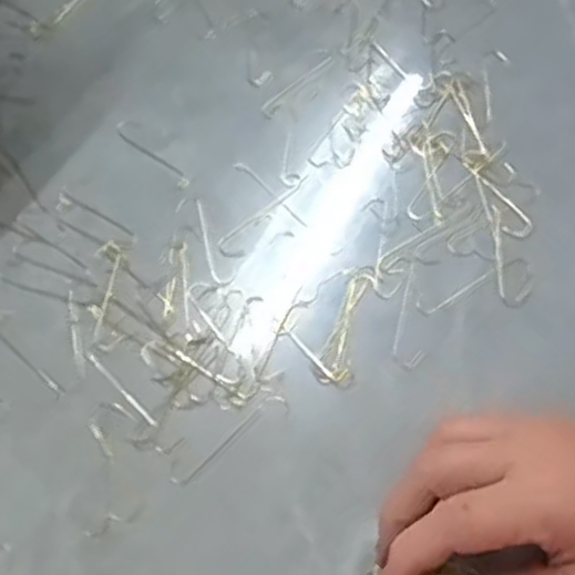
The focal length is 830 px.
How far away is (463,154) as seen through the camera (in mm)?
467

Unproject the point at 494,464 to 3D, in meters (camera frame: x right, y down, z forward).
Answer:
(0.080, 0.069, 0.314)

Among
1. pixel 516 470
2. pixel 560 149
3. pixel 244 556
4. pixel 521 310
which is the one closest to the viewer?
pixel 516 470

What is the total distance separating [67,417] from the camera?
427 millimetres

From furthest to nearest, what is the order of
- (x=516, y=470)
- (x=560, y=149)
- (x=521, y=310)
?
(x=560, y=149), (x=521, y=310), (x=516, y=470)

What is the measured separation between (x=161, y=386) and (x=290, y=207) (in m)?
0.122

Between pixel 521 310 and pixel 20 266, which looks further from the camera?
pixel 20 266

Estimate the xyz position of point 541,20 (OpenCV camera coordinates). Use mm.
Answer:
(164, -173, 520)

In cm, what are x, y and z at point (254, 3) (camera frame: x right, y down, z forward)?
(-2.1, -19.0, 56.4)

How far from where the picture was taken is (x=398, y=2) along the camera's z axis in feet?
1.790

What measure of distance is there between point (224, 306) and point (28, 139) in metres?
0.182

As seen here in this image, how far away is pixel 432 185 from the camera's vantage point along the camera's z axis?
45.8 centimetres

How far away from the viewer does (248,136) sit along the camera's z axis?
0.504 m

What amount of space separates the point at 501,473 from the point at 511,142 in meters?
0.224

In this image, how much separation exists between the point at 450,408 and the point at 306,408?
0.070 metres

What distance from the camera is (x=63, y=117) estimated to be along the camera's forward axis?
0.535 meters

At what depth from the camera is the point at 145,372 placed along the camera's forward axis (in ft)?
1.413

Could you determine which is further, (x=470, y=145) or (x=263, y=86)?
(x=263, y=86)

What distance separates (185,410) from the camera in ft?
1.368

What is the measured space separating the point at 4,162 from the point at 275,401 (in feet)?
0.774

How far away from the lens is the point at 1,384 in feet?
1.454

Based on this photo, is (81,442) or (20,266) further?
(20,266)

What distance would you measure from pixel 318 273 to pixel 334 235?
25 millimetres
